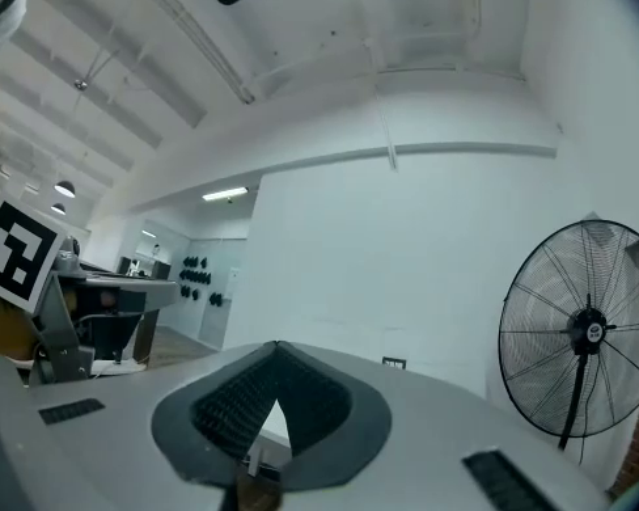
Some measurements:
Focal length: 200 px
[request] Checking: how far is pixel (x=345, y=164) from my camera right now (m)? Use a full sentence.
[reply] The camera sees pixel (x=345, y=164) at a depth of 1.41 m.
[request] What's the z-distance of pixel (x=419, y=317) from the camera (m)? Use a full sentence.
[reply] In this image, the depth of pixel (x=419, y=317) is roughly 0.93 m.
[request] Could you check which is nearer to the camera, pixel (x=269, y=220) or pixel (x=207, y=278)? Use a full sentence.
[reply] In this photo, of pixel (x=269, y=220) and pixel (x=207, y=278), the one closer to the camera is pixel (x=269, y=220).
